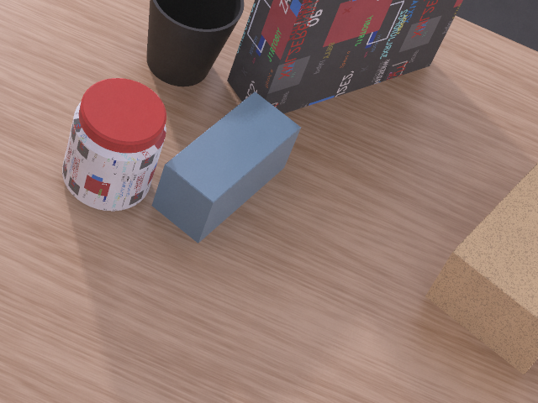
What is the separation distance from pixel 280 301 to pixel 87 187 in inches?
7.51

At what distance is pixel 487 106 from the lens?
1450 mm

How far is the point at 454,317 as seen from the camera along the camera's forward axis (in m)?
1.278

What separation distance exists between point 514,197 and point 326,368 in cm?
23.3

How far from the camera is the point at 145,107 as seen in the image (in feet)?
3.970

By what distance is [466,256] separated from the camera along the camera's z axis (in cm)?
123.2

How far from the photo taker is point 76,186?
1239 millimetres

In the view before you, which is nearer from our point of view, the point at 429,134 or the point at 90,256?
the point at 90,256

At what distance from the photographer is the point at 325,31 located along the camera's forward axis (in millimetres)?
1295

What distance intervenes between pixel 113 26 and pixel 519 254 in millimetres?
443

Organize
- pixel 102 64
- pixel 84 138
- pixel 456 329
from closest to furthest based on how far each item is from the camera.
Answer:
1. pixel 84 138
2. pixel 456 329
3. pixel 102 64

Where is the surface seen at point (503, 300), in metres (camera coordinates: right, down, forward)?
(0.197, 0.084, 1.227)

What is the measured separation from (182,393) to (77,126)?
236 mm

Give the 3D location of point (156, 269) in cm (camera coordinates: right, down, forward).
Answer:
(-9.5, 5.7, 123.3)

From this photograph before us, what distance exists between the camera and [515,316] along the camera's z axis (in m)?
1.228

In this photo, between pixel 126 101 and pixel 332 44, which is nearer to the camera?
pixel 126 101

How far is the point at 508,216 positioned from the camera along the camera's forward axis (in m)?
1.272
